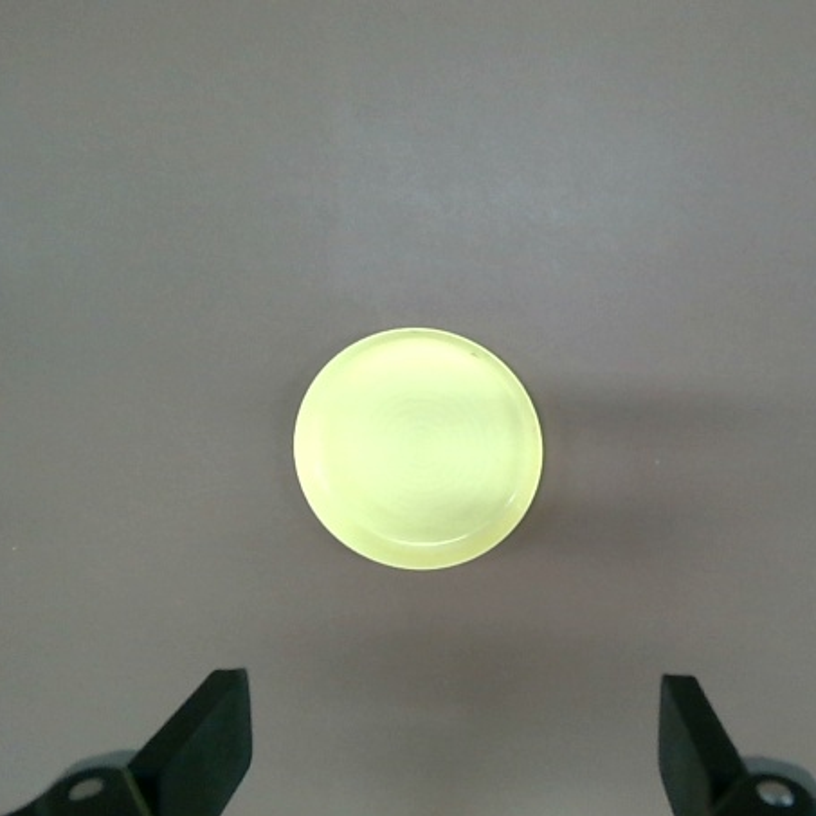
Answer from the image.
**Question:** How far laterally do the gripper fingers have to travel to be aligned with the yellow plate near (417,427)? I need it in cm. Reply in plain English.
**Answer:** For the fingers to line up with the yellow plate near (417,427), the hand should shift 5.4cm to the left.

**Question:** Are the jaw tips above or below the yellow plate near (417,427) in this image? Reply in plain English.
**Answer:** In the image, the jaw tips are below the yellow plate near (417,427).

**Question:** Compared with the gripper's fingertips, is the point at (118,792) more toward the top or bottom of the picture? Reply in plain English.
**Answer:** The point at (118,792) is closer to the bottom edge than the gripper's fingertips.

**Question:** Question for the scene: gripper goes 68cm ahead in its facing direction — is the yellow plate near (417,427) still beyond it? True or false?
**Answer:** false

